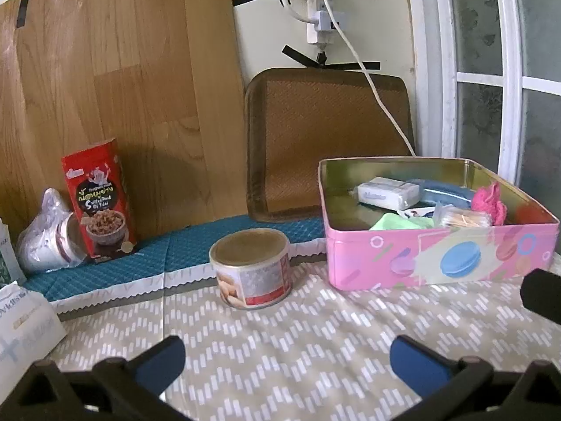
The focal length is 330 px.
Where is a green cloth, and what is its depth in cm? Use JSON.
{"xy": [390, 220], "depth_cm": 38.3}
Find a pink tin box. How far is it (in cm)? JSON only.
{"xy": [363, 258], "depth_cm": 32.4}
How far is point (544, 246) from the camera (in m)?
0.304
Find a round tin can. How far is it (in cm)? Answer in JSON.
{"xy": [250, 260], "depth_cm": 31.7}
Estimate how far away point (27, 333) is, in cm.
24.8
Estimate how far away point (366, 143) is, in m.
0.632
